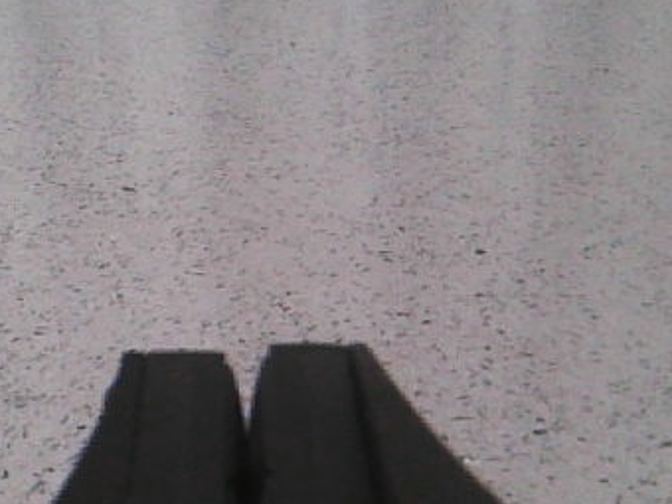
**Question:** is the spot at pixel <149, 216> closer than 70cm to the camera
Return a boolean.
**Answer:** True

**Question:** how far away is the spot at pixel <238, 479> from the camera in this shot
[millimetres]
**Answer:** 89mm.

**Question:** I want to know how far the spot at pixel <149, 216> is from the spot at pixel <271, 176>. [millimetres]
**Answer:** 52mm.

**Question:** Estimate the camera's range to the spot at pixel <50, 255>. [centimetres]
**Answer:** 31.0cm.

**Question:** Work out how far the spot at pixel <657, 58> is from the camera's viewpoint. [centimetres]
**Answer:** 46.7cm.

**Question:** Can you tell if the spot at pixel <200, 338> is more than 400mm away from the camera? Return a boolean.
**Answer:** False

